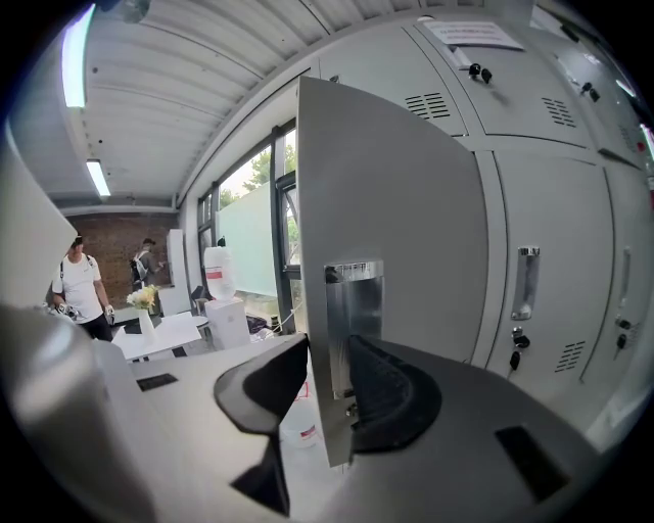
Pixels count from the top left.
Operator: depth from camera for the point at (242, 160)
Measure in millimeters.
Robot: 1737 millimeters.
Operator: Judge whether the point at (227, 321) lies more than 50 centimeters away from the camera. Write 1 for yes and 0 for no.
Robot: 1
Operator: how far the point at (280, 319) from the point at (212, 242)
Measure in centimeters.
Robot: 197 centimeters.
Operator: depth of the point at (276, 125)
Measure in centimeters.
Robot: 128 centimeters.
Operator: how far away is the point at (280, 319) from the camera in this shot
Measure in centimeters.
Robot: 148 centimeters.
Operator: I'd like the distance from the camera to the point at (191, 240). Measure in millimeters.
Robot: 2598 millimeters.
